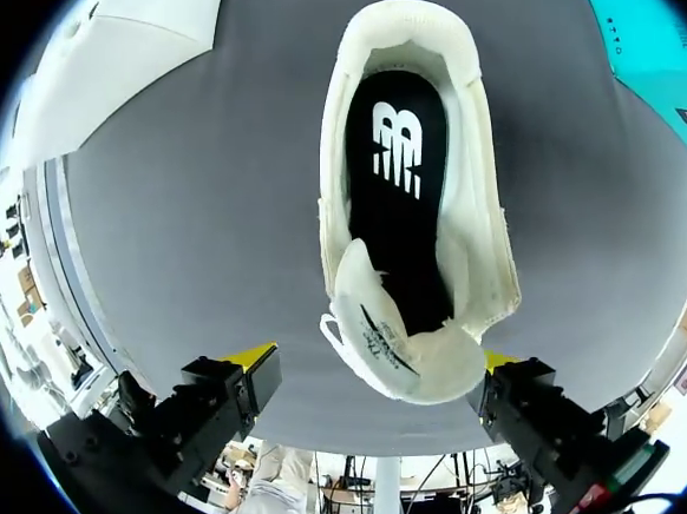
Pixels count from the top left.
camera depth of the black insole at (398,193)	14.5 centimeters
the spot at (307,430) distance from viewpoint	36.7 centimeters
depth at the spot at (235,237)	21.8 centimeters
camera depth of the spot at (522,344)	22.3 centimeters
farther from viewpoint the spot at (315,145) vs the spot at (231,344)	the spot at (231,344)
